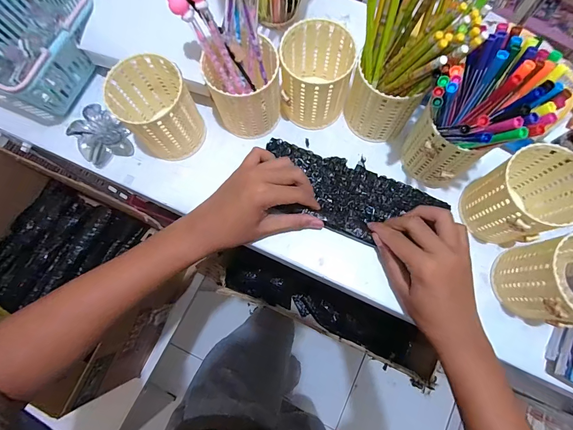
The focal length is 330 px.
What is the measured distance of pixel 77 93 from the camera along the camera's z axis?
45.2 centimetres

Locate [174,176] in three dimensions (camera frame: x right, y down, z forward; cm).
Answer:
(-14.6, -5.1, 42.5)

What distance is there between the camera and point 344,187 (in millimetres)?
407

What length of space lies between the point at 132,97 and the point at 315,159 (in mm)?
235

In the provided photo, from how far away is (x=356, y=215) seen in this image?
0.40 m

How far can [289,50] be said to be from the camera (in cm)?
38.6

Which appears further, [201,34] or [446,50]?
[201,34]

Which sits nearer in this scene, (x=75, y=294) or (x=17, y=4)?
(x=75, y=294)

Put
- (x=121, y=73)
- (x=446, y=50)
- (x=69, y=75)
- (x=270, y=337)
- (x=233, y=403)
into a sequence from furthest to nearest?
(x=270, y=337) > (x=233, y=403) > (x=69, y=75) > (x=121, y=73) > (x=446, y=50)

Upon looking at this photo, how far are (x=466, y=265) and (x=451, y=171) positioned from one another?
108mm

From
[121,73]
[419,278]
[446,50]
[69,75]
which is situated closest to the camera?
[446,50]

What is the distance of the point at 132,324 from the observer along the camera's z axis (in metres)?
0.59

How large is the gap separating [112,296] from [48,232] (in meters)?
0.50

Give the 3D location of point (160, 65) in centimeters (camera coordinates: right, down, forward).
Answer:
(-14.5, -17.3, 37.7)

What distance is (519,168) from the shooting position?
14.51 inches

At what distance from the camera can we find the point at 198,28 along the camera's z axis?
338 mm

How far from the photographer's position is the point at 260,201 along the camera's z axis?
0.34m

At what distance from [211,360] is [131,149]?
1.548 feet

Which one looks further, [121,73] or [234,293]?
[234,293]

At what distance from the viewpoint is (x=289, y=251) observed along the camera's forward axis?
782 mm

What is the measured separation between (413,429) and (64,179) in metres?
1.47

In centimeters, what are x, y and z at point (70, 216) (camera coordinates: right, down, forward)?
(-47.3, 0.3, 72.2)

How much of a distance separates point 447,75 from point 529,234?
201 millimetres
